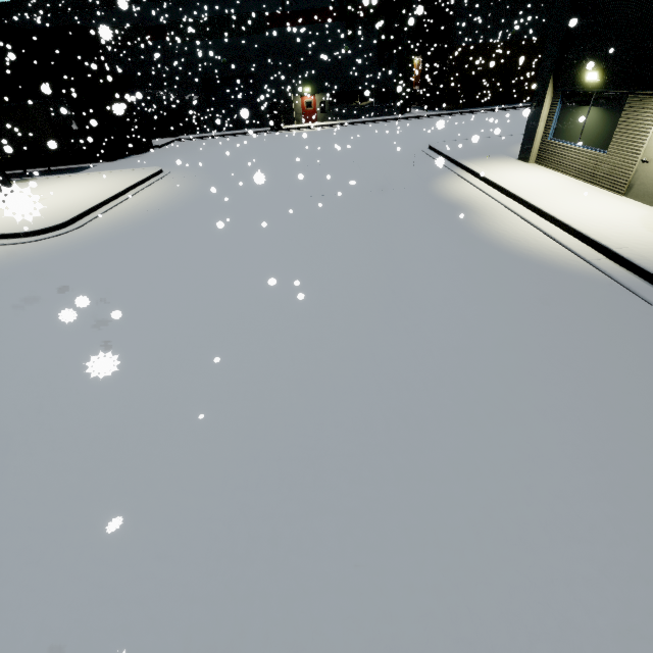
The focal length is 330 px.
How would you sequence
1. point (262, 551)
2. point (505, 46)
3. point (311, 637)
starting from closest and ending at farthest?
1. point (311, 637)
2. point (262, 551)
3. point (505, 46)

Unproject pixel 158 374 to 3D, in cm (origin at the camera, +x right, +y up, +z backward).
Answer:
(-268, -77, -521)

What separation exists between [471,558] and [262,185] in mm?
15310

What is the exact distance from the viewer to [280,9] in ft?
92.9

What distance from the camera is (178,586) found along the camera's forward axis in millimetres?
2945

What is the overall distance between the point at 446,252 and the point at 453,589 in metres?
6.77

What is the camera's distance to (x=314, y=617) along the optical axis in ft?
8.80

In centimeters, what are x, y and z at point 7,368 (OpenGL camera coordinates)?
(-552, -73, -565)

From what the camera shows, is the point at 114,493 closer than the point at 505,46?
Yes

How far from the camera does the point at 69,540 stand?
332 centimetres

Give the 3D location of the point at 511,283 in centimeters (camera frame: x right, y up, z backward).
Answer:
(372, 87, -656)

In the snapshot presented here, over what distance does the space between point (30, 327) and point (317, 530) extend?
7203 mm

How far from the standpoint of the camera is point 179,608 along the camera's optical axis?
2814 millimetres

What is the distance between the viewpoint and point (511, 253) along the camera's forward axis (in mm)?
7582

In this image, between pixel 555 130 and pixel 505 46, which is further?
pixel 505 46

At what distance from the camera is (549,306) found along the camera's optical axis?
5828 millimetres

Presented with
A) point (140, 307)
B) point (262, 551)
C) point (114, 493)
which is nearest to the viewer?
point (262, 551)

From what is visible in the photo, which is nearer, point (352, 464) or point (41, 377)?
point (352, 464)

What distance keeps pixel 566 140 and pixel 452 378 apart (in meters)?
11.9

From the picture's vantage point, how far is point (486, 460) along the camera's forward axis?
364 centimetres

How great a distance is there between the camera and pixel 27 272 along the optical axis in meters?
8.96

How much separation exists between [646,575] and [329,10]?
129ft

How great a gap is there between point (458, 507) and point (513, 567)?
599mm
